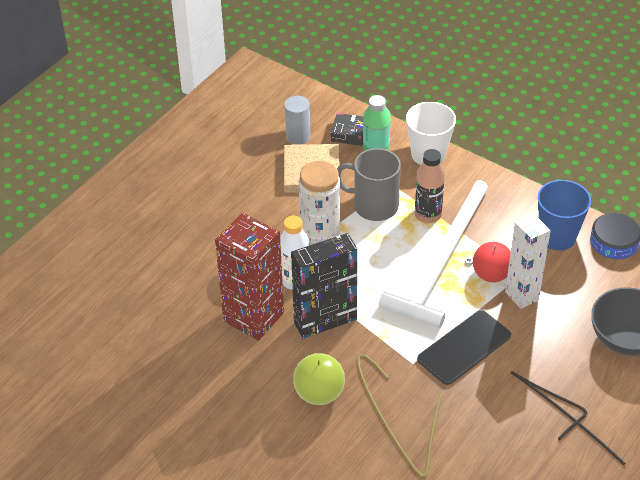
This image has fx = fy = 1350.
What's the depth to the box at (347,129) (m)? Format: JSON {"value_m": 2.54}
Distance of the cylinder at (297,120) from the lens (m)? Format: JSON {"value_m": 2.50}
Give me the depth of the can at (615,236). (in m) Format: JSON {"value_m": 2.33}
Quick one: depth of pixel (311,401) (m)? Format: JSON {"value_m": 2.11}
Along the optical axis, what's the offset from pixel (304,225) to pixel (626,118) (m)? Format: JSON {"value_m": 1.54}
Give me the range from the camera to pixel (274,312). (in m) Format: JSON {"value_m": 2.24}
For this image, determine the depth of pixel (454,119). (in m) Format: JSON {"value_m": 2.45}
